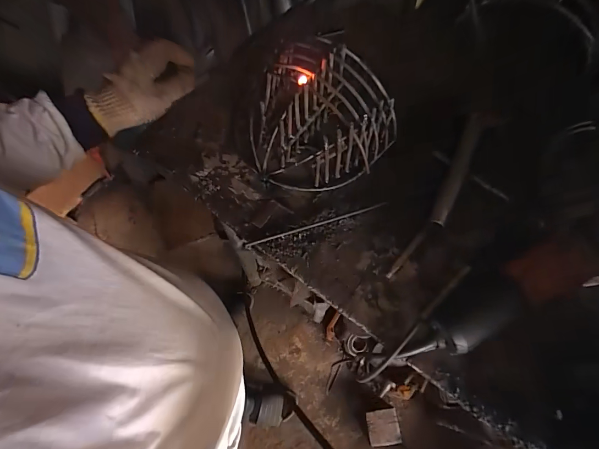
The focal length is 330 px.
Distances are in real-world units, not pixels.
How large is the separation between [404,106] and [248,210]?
0.569m

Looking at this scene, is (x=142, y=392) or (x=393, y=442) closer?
(x=142, y=392)

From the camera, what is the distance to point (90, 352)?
9.17 inches

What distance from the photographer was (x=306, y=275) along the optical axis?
438 mm

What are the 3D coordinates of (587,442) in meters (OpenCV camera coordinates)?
(0.327, 0.247, 0.361)

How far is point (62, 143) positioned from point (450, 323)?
0.492 m

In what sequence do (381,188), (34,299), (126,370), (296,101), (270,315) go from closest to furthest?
(34,299) → (126,370) → (296,101) → (381,188) → (270,315)

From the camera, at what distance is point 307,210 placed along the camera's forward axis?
478mm

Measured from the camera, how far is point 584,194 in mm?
423

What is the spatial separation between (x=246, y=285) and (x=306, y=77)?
3.196 feet

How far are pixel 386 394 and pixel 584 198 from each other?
951 millimetres

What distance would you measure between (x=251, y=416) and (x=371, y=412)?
389 millimetres

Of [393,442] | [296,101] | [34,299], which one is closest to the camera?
[34,299]

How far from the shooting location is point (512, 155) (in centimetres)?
54.4

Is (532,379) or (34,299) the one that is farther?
(532,379)

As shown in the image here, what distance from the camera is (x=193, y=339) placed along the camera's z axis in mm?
305

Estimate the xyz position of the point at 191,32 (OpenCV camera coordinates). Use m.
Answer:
(-0.327, -0.586, 1.032)

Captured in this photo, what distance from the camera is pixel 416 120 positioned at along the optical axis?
0.884m

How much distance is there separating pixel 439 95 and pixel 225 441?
83.5 centimetres

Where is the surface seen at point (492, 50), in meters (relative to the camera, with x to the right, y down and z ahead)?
(0.408, -0.367, 0.685)

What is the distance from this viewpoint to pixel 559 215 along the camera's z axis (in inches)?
17.59

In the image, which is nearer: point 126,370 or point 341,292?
point 126,370

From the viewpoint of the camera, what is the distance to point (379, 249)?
1.489 feet
